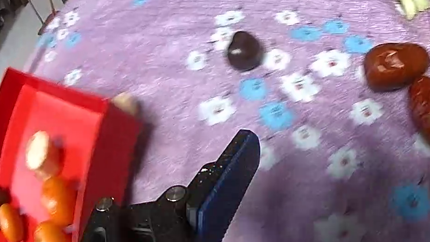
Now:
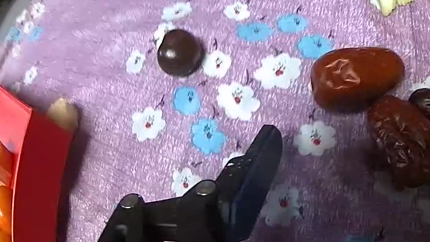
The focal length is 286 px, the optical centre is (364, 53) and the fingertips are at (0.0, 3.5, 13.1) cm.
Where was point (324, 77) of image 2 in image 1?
[377, 63]
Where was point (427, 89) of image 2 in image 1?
out of view
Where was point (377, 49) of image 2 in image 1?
[411, 44]
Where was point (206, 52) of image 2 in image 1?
[265, 50]
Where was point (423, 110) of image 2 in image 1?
out of view
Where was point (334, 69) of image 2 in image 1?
[384, 58]
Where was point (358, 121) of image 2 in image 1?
[398, 98]
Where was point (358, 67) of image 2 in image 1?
[401, 56]
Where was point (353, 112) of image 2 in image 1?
[394, 91]
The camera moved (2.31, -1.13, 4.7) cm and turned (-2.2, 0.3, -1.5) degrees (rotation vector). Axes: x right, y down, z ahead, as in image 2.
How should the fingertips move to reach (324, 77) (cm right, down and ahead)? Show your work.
Match in image 1: (377, 63)
Lens distortion: small
Corrected for the turn = (377, 63) rotated by (2.2, -0.3, 1.5) degrees = (375, 52)
Disparity in x = 375 − 324 = 51 px
Pixels from centre = 375 − 364 = 11 px
Depth = (focal length × move right − pixels from centre × move ahead) ÷ disparity = (286 × 2.31 − 11 × 4.7) ÷ 51 = (660.66 − 51.7) ÷ 51 = 608.96 ÷ 51 = 11.9 cm
Right of the camera = (x − centre x) × depth ÷ focal length = (324 − 364) × 11.9 ÷ 286 = -1.7 cm
Down from the camera = (y − centre y) × depth ÷ focal length = (77 − 53) × 11.9 ÷ 286 = 1.0 cm
From the fingertips = (right, down, depth) − fingertips = (-1.7, 1.0, 11.9) − (0.0, 3.5, 13.1) = (-1.7, -2.5, -1.2) cm
Between the fingers? no
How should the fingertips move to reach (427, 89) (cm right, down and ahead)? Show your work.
Match in image 1: out of view, so can't triangulate
Depth by eye ≈ 13.8 cm
Right of the camera = (x − centre x) × depth ÷ focal length = (427 − 364) × 13.8 ÷ 286 = 3.0 cm
Down from the camera = (y − centre y) × depth ÷ focal length = (89 − 53) × 13.8 ÷ 286 = 1.7 cm
From the fingertips = (right, down, depth) − fingertips = (3.0, 1.7, 13.8) − (0.0, 3.5, 13.1) = (3.0, -1.8, 0.7) cm
Between the fingers? maybe
